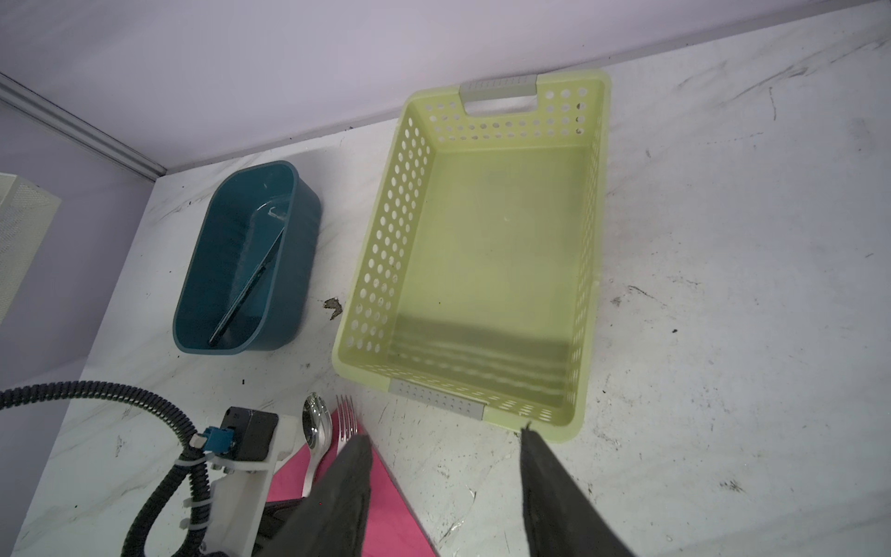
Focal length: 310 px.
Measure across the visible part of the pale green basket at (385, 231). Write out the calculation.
Physical size ≈ 29.6 cm
Edges: (450, 410), (543, 75)
Size in the image = √((543 − 450)² + (410 − 75)²) = 348 px
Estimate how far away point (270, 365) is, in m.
0.411
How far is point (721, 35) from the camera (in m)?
0.346
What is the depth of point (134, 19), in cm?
40.9
